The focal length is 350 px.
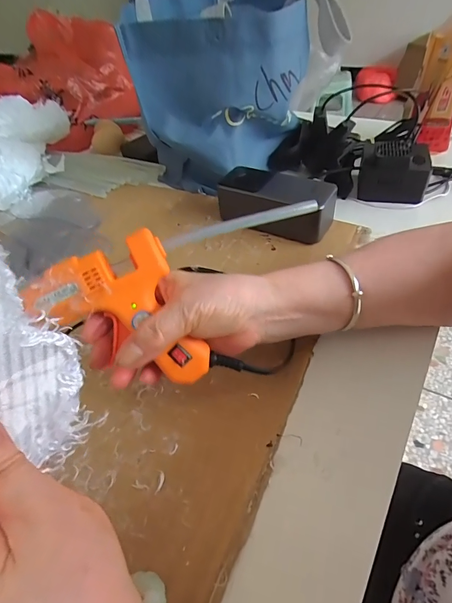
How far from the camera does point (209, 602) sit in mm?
201

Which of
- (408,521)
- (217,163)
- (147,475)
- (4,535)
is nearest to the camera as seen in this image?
(4,535)

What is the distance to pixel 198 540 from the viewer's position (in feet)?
0.716

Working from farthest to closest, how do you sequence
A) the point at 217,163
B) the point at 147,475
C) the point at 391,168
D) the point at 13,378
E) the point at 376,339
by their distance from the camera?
the point at 217,163, the point at 391,168, the point at 376,339, the point at 147,475, the point at 13,378

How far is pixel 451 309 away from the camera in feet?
0.913

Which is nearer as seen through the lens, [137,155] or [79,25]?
[137,155]

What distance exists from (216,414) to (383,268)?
0.557 ft

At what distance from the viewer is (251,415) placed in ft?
0.882

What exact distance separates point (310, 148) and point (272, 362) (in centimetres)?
34.0

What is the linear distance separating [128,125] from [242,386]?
0.615 metres

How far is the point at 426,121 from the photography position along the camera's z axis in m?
0.488

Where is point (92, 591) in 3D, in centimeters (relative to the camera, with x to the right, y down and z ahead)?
(-5.1, 11.1, 13.8)

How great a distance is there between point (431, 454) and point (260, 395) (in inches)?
36.91

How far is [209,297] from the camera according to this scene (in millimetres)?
241

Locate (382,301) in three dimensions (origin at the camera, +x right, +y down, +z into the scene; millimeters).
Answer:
(123, 0, 278)

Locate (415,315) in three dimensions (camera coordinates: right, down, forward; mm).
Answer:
(153, 11, 285)

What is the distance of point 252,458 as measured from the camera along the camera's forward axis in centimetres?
24.8

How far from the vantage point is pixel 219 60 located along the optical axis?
37.6 cm

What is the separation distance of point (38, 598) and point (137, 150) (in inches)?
23.55

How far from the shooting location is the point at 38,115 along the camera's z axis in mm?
586

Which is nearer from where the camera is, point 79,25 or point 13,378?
point 13,378

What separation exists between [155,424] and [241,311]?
111mm

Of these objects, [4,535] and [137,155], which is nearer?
[4,535]
